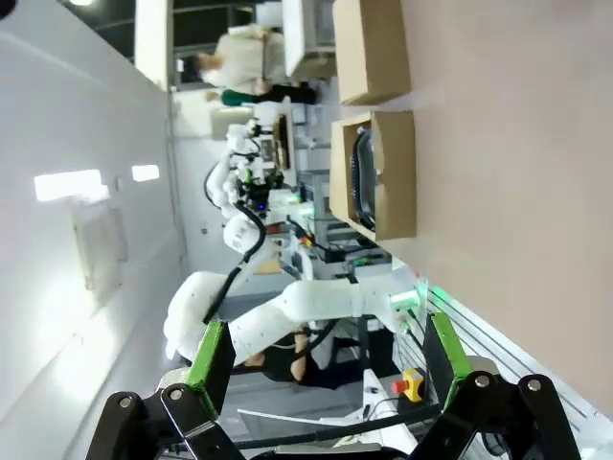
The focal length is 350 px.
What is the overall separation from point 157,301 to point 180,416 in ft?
14.464

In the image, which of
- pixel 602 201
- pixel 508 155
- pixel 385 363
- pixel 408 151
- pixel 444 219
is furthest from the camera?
pixel 385 363

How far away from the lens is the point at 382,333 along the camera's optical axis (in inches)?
91.87

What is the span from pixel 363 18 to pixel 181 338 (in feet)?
2.962

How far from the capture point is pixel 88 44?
2.396 m

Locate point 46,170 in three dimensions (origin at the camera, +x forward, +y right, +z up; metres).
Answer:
(1.906, -1.795, 0.458)

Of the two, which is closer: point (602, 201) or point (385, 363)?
point (602, 201)

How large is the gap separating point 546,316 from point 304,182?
8.237 ft

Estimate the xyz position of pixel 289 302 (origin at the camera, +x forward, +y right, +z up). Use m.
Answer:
(0.892, -0.045, -0.170)

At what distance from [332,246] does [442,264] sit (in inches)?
79.31

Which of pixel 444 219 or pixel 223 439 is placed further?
pixel 444 219

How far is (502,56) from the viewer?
1.128 ft

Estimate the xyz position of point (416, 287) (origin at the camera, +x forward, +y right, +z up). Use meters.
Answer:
(0.945, 0.307, -0.144)

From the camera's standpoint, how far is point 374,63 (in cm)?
58.0

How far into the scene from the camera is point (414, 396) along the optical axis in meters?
0.923

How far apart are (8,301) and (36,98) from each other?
1.360 metres

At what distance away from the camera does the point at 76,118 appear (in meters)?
2.324

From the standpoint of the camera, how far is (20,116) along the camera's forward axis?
1575mm

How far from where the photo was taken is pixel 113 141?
10.214 feet

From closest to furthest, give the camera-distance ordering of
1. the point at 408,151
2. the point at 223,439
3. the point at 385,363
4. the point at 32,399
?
the point at 223,439, the point at 408,151, the point at 32,399, the point at 385,363

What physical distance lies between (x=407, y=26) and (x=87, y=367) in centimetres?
275.1

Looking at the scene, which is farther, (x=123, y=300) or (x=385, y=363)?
(x=123, y=300)

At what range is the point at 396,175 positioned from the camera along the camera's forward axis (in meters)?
0.628
